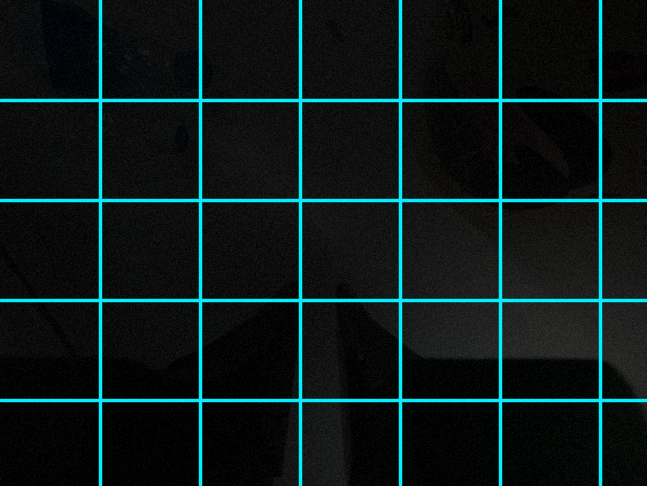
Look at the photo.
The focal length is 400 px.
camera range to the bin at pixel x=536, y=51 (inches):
6.3
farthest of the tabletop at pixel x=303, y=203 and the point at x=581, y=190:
tabletop at pixel x=303, y=203
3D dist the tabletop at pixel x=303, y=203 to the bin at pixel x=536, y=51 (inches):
9.3
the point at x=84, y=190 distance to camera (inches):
15.3
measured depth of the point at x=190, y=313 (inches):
14.0
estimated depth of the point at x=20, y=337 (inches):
14.2
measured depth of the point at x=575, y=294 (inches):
12.9
